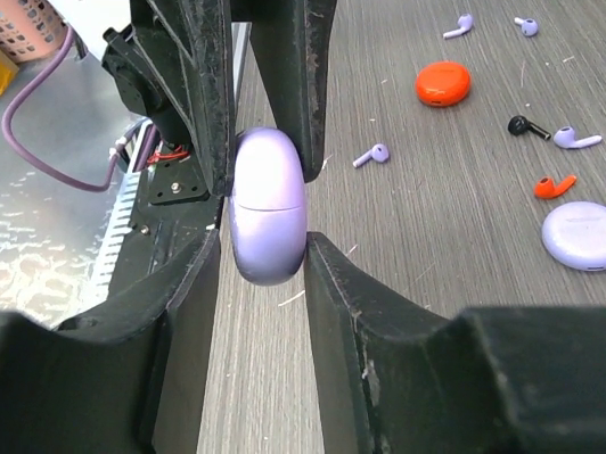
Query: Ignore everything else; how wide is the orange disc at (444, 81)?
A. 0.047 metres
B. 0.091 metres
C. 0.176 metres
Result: A. 0.047 metres
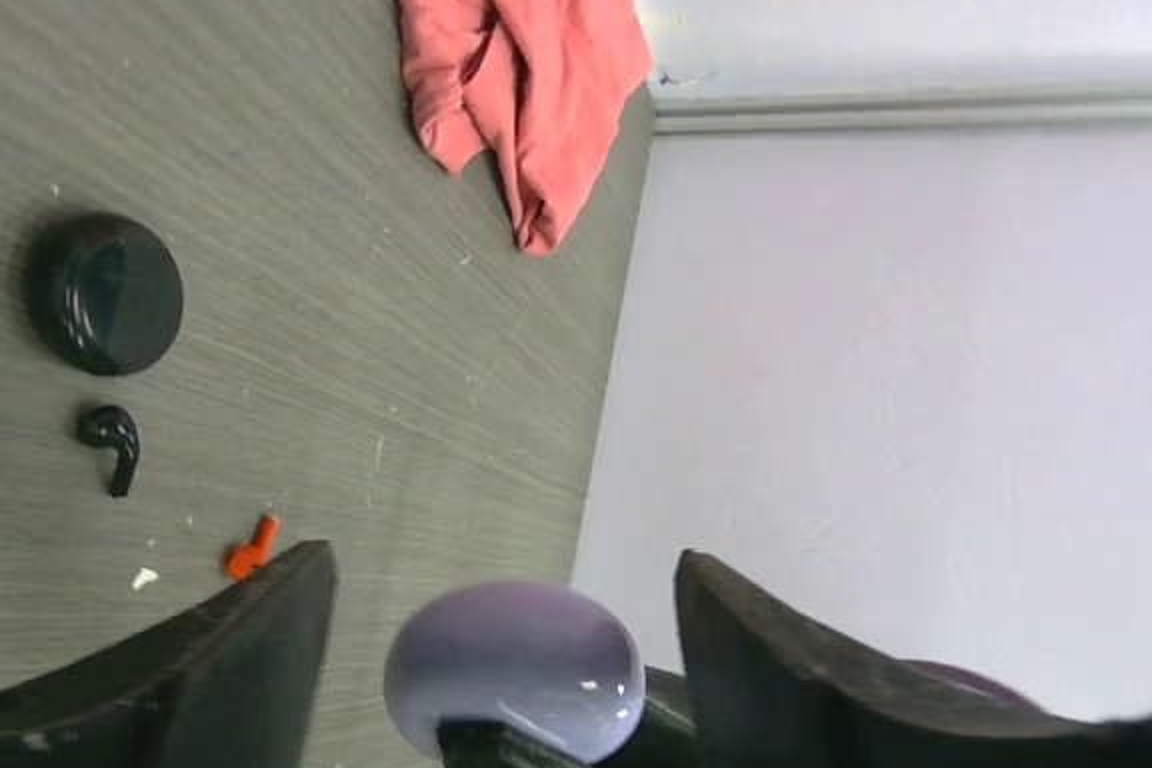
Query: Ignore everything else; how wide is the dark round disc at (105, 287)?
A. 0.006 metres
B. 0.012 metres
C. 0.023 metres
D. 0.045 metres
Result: D. 0.045 metres
